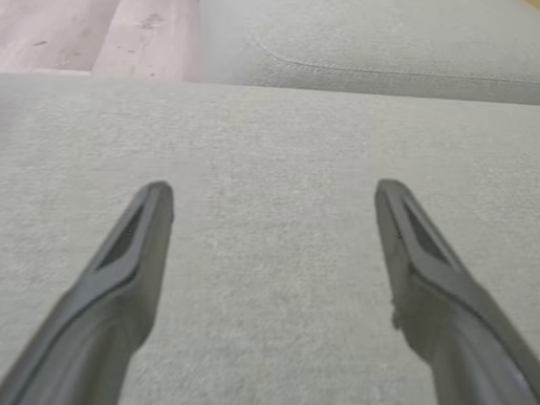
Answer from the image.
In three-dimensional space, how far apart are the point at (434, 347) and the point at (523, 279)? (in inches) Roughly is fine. It's about 8 in.
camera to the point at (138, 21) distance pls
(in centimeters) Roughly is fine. Close to 146 cm.
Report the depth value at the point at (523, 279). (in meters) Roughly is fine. Roughly 0.25 m.
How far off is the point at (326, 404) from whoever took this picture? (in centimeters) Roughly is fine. 19 cm from the camera.
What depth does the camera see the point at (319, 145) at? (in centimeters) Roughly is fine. I'd say 33 cm.
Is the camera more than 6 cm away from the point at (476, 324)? yes
